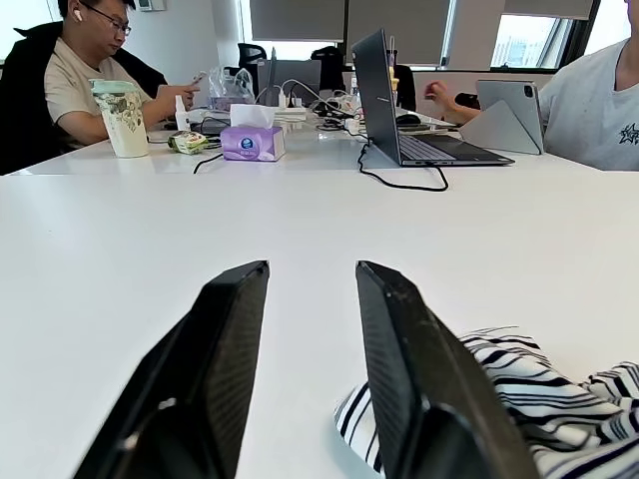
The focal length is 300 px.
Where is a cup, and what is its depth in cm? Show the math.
Pixel: (125, 118)
Edge pixels: (105, 122), (140, 108)
Apparent span = √((140 - 105)² + (122 - 108)²) = 38 px
Actual span ≈ 7.6 cm
Depth = focal length × actual span / apparent span = 300 × 7.6 / 38 = 60.0 cm
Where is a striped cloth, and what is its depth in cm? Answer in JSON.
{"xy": [520, 398], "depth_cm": 13.0}
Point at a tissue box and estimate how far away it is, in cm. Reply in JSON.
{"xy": [255, 140], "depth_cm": 65.5}
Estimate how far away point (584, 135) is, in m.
0.772
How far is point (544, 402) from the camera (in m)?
0.126
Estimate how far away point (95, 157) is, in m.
0.701
